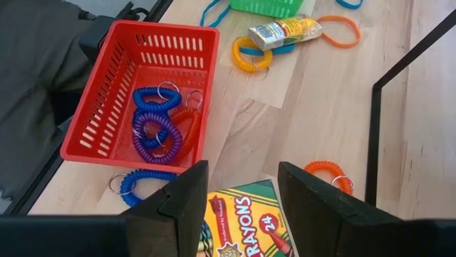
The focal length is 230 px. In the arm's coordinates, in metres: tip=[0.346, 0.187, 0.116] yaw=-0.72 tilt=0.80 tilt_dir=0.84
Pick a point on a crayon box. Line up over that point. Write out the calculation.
Crayon box: pixel (245, 221)
Where the gripper would land: (237, 200)
Error right in the image ≈ 0.007 m
Error up in the image ≈ -0.017 m
Image right, in the arm's axes = (cos(yaw), sin(yaw)) = (cos(-0.72), sin(-0.72)) = (0.752, -0.659)
Image up, in the arm's axes = (-sin(yaw), cos(yaw)) = (0.659, 0.752)
Move = error right × image right + error up × image up = 0.007 × (0.752, -0.659) + (-0.017) × (0.659, 0.752) = (-0.006, -0.017) m
Goal = tip + move = (0.346, 0.187) + (-0.006, -0.017) = (0.340, 0.170) m
Distance to move = √((-0.006)² + (-0.017)²) = 0.018 m
Lined up to begin with (within 0.02 m)? 0.018 < 0.02, so yes
